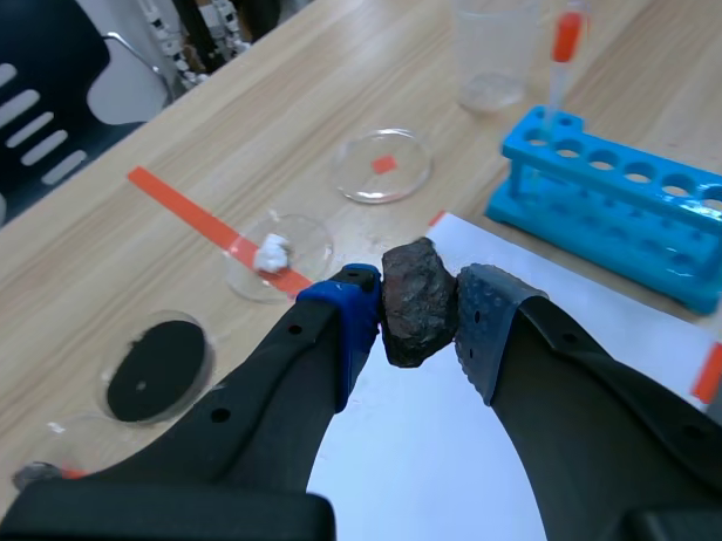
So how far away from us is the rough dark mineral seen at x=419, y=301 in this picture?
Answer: 13.3 cm
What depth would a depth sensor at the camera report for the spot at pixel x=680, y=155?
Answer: 36.8 cm
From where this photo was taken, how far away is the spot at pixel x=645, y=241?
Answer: 31.3 cm
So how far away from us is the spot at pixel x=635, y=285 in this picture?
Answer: 31.1 cm
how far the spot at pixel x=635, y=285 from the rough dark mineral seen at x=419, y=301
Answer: 24.7 cm
